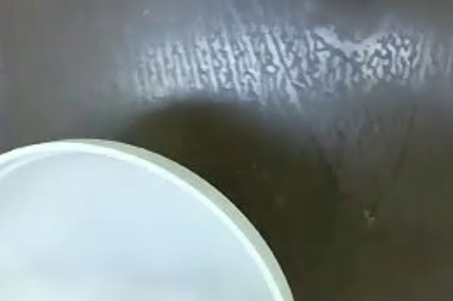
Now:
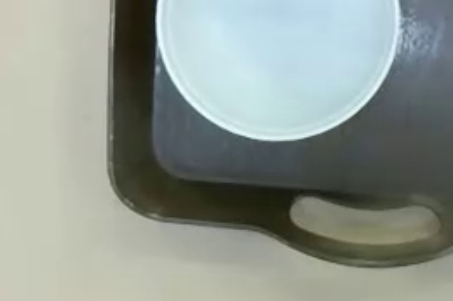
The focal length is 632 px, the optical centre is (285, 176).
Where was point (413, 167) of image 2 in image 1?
out of view
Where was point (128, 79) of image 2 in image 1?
out of view
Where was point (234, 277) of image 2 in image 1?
out of view
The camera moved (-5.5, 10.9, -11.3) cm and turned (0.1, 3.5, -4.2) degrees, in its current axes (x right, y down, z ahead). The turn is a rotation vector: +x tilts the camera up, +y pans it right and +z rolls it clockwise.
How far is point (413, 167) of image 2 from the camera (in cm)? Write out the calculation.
Same point in image 1: out of view, so can't triangulate
Estimated depth ≈ 35.1 cm
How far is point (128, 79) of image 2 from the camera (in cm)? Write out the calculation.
Same point in image 1: out of view, so can't triangulate
Estimated depth ≈ 33.4 cm
